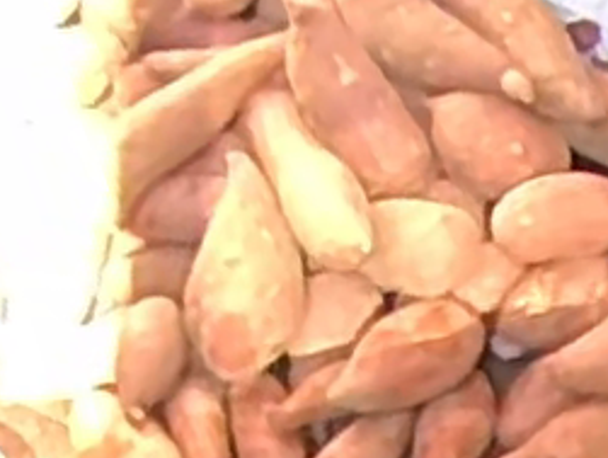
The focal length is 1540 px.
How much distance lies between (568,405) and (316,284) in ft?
0.531

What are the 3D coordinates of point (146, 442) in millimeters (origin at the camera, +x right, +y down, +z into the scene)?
(-83, 113, 831)

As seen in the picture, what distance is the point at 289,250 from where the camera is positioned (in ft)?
2.888

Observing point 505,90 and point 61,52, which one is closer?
point 505,90

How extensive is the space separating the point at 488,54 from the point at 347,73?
0.082m

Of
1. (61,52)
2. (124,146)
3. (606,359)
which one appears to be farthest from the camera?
(61,52)

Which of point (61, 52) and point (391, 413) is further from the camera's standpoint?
point (61, 52)

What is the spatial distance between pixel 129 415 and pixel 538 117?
27.9 cm

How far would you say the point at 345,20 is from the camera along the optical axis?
2.980 ft

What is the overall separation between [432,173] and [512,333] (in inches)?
4.21

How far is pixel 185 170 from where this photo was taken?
924 millimetres

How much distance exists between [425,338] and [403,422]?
0.047m

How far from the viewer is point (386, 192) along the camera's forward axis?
90.2 cm

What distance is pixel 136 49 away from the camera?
0.992 meters

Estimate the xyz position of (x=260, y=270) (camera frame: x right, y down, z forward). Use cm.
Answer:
(-2.4, 2.3, 86.2)

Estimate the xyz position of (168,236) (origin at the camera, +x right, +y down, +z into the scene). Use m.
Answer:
(-0.080, 0.004, 0.929)

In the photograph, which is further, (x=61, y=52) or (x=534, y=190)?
(x=61, y=52)

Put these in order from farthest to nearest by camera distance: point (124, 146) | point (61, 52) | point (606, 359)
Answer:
point (61, 52) → point (124, 146) → point (606, 359)

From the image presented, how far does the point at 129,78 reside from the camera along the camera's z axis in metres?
0.979

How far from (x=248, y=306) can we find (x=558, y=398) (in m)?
0.177

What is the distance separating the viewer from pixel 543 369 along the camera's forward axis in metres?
0.826

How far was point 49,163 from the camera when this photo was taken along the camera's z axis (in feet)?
3.409

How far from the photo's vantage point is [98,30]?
3.205ft
